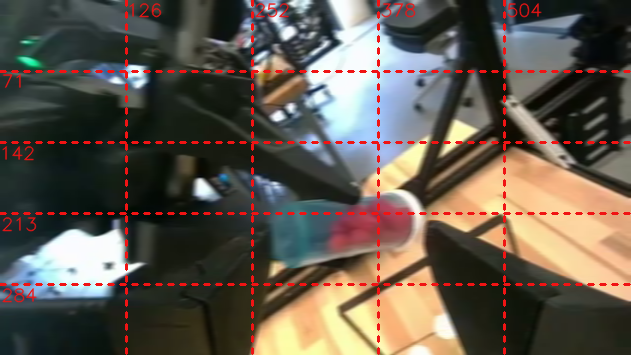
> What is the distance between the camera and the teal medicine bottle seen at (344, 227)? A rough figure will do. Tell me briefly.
Looks like 11 centimetres.
